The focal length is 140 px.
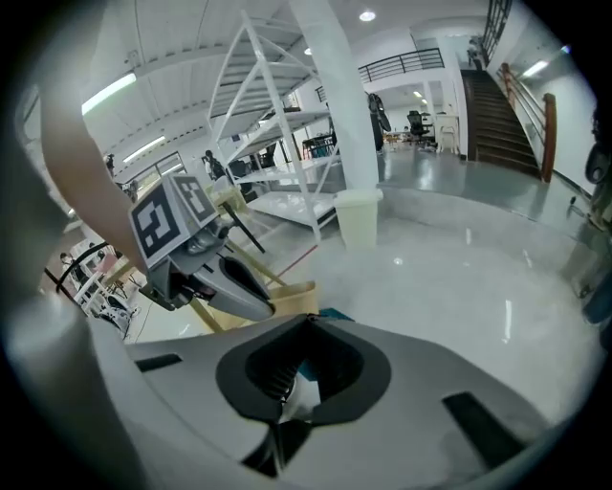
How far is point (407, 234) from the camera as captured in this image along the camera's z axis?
1.02 meters

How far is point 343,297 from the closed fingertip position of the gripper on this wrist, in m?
0.77

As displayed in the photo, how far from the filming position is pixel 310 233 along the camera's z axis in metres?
1.47

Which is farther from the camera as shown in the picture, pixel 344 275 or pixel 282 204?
pixel 282 204

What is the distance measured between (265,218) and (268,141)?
111.4 cm

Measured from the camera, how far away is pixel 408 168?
4.698 feet

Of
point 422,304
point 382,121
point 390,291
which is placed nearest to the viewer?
point 422,304

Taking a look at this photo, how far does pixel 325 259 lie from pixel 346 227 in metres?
0.29

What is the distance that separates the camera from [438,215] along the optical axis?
2.980 feet

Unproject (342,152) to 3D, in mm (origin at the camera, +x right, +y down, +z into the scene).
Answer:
(305, -744, 1091)

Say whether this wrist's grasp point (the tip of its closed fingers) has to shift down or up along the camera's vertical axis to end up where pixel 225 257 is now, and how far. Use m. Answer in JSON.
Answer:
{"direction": "up", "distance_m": 0.031}

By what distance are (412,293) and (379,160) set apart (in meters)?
2.33

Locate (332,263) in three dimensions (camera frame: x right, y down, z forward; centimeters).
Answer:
(18.7, 16.7, 103.6)

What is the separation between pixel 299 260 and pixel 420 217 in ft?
3.62

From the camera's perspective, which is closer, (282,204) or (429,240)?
(429,240)

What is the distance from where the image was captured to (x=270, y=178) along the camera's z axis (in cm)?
134.8

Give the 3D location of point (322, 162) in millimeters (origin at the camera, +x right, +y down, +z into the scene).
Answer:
(137, -672, 1142)

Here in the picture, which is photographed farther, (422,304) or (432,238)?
(432,238)

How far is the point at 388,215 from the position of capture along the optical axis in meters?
1.30

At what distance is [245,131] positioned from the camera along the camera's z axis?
2.13 metres

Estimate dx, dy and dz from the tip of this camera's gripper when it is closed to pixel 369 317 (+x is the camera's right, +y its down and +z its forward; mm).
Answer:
(327, 337, 544)

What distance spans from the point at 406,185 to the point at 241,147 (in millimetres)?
1739

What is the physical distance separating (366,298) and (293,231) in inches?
42.56

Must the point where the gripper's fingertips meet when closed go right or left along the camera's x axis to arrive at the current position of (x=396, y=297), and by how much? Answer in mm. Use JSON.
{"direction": "right", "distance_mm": 495}

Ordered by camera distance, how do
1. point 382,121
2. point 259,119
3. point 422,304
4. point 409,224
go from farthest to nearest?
1. point 382,121
2. point 259,119
3. point 409,224
4. point 422,304

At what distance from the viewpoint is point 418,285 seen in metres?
0.68

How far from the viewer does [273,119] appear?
81.0 cm
